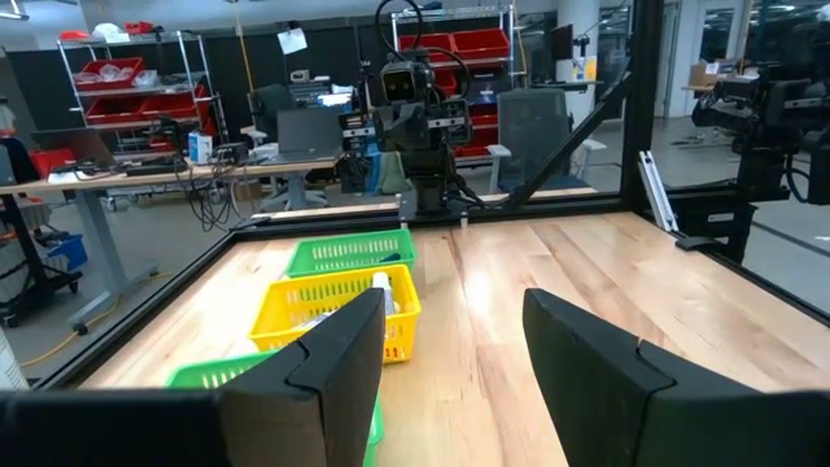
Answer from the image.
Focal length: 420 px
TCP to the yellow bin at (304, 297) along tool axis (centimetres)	31.4
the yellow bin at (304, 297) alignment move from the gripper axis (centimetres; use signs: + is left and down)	+13.7, +16.4
